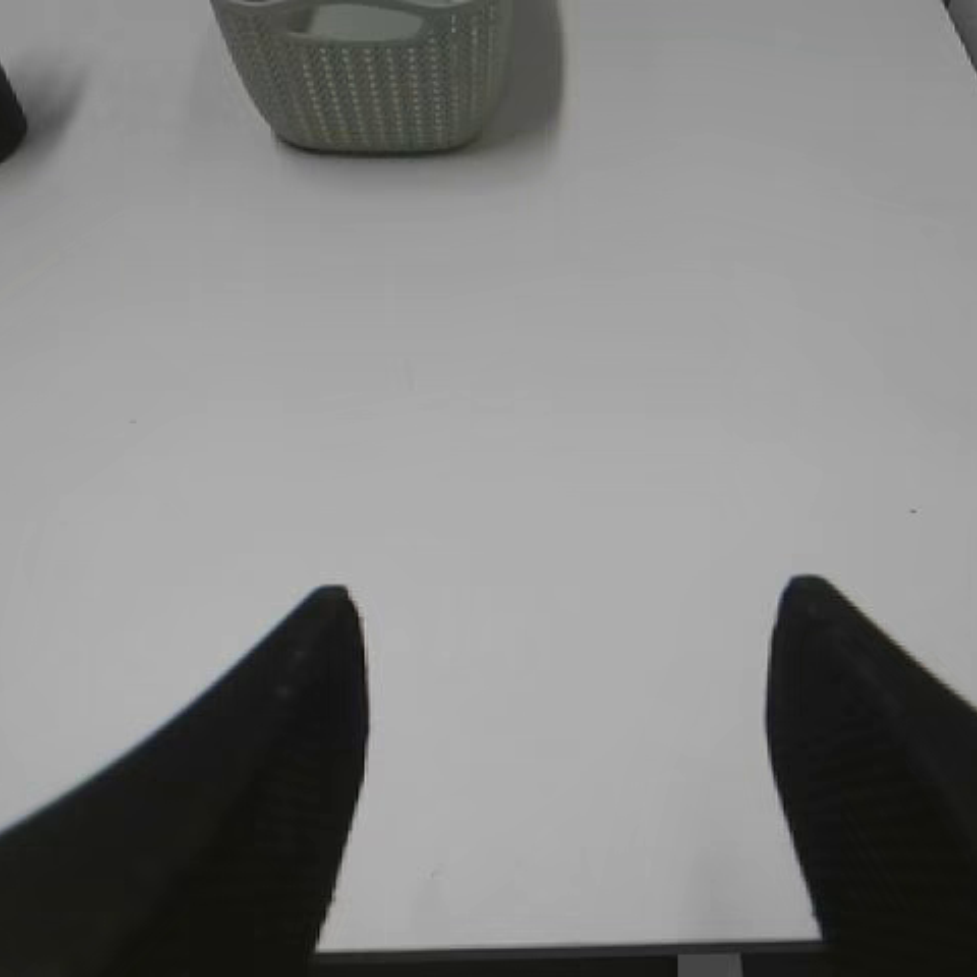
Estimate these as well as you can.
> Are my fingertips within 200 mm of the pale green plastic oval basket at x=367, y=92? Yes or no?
no
